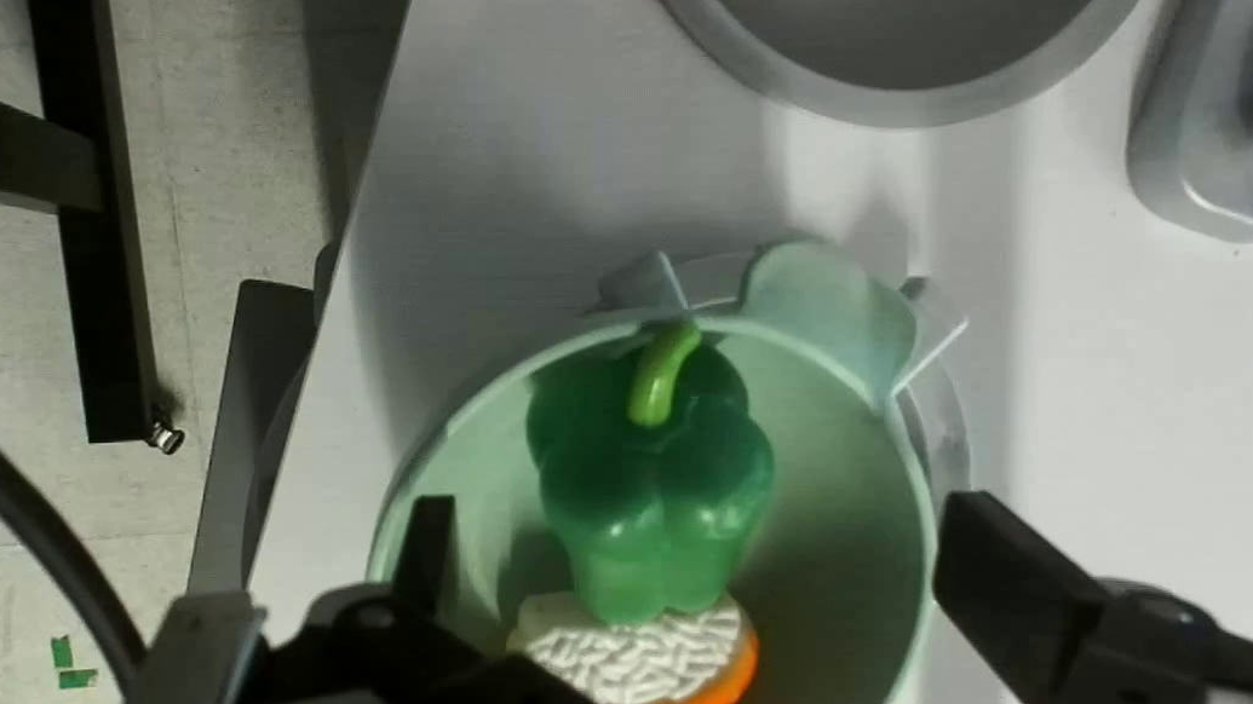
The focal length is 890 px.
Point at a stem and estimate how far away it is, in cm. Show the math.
Position in the image: (676, 340)
Opposite edges: (638, 423), (681, 322)
Apparent size = √((681 - 638)² + (423 - 322)²) = 110 px
Actual size ≈ 2.0 cm
Distance = focal length × actual size / apparent size = 890 × 2.0 / 110 = 16.2 cm
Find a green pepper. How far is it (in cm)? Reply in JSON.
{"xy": [649, 449], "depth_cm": 16.4}
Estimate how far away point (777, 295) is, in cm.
17.2
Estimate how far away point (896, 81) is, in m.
0.239
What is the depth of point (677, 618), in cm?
19.0
